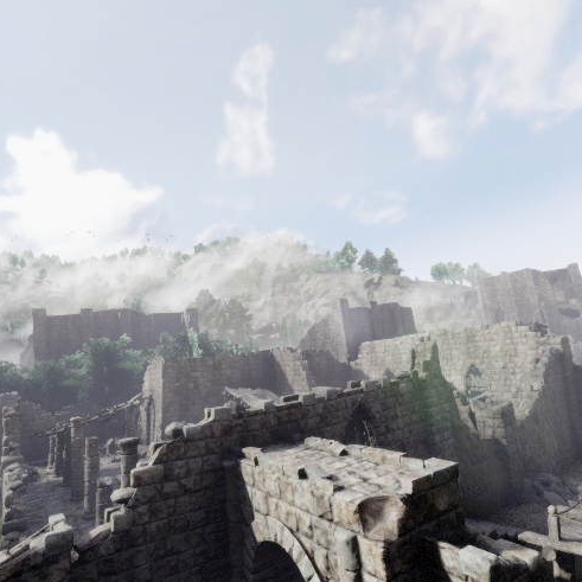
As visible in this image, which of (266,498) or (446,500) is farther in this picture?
(266,498)

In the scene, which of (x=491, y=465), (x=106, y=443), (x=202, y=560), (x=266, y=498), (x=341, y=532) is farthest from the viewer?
(x=106, y=443)

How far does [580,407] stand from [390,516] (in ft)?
84.6

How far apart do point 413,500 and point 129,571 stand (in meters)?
6.60

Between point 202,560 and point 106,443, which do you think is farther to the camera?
point 106,443

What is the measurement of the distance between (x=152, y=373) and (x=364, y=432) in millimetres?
22413

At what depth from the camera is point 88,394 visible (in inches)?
1408

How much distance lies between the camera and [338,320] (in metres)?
41.7

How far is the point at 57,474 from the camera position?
24.1m

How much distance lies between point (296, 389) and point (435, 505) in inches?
1018

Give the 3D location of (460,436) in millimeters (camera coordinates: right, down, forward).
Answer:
(7478, 6533, 16706)

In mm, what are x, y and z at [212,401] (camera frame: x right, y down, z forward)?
(-6404, 9179, 30784)

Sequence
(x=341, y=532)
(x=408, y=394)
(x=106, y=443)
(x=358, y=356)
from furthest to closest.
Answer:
1. (x=358, y=356)
2. (x=106, y=443)
3. (x=408, y=394)
4. (x=341, y=532)

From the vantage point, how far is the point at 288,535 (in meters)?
7.50

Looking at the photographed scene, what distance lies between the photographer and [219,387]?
3145 cm

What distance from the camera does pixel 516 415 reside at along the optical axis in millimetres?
21162

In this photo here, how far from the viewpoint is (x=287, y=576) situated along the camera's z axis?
919 centimetres

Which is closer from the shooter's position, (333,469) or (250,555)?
(333,469)

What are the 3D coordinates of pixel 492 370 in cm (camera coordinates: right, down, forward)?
(1511, 612, 2850)

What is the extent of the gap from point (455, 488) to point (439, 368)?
405 inches

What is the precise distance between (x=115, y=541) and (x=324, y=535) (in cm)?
486

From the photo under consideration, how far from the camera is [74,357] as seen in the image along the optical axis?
130 ft

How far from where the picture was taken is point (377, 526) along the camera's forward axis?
5.95 meters
